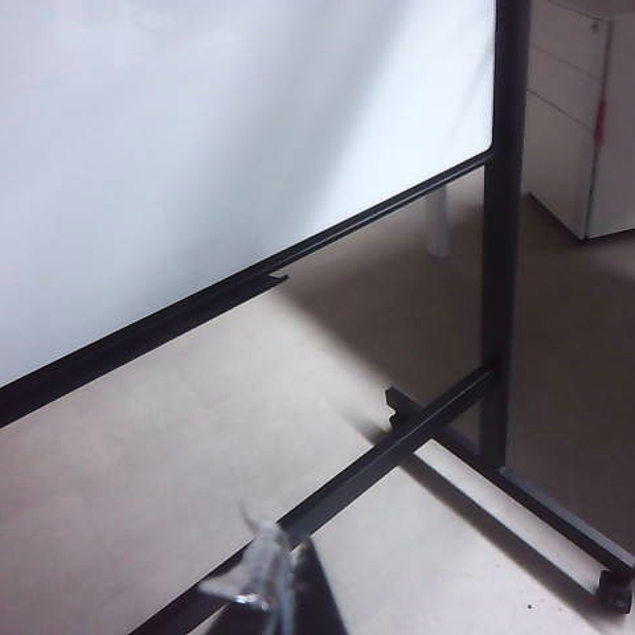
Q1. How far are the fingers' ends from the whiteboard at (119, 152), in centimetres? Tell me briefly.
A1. 39.4 cm from the fingertips.

